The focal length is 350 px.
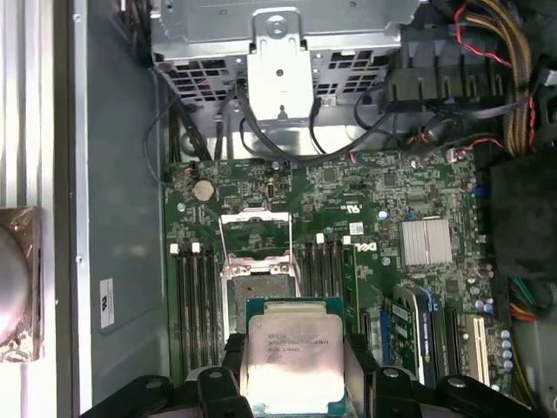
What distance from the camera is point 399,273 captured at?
0.329 metres

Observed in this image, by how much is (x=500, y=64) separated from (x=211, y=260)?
292 millimetres

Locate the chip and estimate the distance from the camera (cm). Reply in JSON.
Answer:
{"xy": [291, 360], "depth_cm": 15.0}

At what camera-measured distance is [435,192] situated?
333 millimetres

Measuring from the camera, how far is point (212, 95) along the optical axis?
13.25 inches

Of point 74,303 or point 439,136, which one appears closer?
point 74,303

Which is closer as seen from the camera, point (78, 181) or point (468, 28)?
point (78, 181)

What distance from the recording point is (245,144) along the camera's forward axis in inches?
13.84

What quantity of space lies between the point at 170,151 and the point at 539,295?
1.176 ft

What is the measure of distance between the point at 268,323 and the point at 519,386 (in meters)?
0.306

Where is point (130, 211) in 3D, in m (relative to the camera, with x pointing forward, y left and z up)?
(0.265, 0.113, 0.001)

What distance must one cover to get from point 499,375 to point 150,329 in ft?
1.058

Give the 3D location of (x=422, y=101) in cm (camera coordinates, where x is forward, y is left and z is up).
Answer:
(27.0, -11.5, 8.8)

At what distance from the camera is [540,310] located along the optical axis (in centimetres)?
28.0

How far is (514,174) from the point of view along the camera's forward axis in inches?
10.94

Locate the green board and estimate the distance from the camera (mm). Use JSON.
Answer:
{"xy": [348, 186], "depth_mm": 336}

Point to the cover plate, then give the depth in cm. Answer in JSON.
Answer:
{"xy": [254, 232], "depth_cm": 33.5}

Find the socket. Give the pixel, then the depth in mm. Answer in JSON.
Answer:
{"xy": [258, 284], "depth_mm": 327}

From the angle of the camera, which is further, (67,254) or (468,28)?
(468,28)

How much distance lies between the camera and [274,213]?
33.5 cm

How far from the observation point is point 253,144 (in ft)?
1.161
